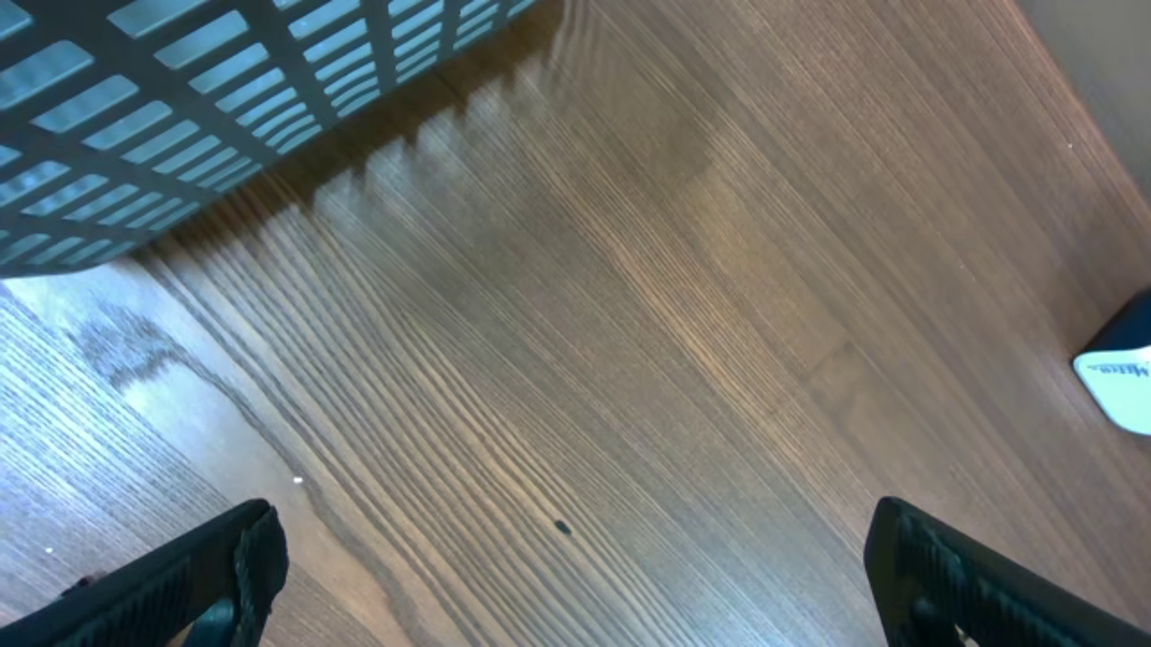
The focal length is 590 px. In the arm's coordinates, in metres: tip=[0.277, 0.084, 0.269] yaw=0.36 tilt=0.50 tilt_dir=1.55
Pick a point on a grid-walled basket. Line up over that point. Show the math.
Grid-walled basket: pixel (166, 92)
Spot straight below the gripper: (486, 378)
Gap right in the picture ≈ -0.108 m
Gap up in the picture ≈ 0.106 m
Picture right, in the arm's axes = (cos(yaw), sin(yaw)) = (cos(0.36), sin(0.36)) = (0.936, 0.352)
Picture up, in the arm's axes = (-sin(yaw), cos(yaw)) = (-0.352, 0.936)
Move = gap right × picture right + gap up × picture up = -0.108 × (0.936, 0.352) + 0.106 × (-0.352, 0.936) = (-0.138, 0.061) m
New position = tip + move = (0.277, 0.084) + (-0.138, 0.061) = (0.139, 0.145) m
Length of the move = √((-0.138)² + 0.061²) = 0.151 m
Lined up to begin with (within 0.02 m)? 0.151 ≥ 0.02, so no
